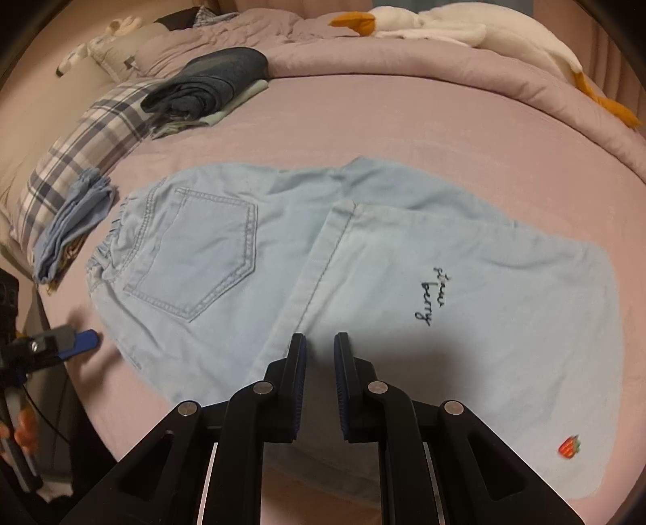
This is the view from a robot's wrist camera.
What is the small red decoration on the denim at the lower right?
A strawberry
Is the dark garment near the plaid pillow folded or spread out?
The dark garment is folded.
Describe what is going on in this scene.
A pair of black gripper jaws is held over a light-blue denim garment lying on a pink bed. Folded clothes sit near a plaid pillow on the left, and a white plush toy with orange feet lies at the far side. Part of another gripper can be seen at the left edge.
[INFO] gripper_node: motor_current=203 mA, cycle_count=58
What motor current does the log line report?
The log line reports a motor current of 203 mA.
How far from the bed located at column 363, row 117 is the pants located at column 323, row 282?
26.4 cm
